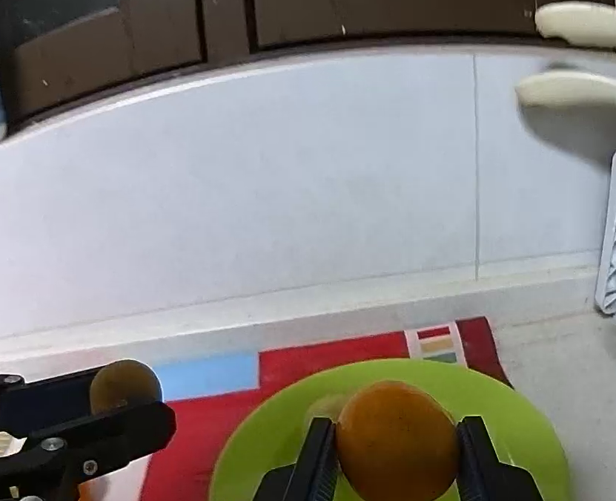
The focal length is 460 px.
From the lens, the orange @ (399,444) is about ten centimetres away.
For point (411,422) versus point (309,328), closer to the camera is point (411,422).
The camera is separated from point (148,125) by thirty-four centimetres.
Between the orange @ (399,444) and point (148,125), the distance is thirty-two centimetres.
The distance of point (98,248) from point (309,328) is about twenty centimetres.
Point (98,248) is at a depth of thirty-eight centimetres.
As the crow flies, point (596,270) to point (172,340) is forty centimetres.
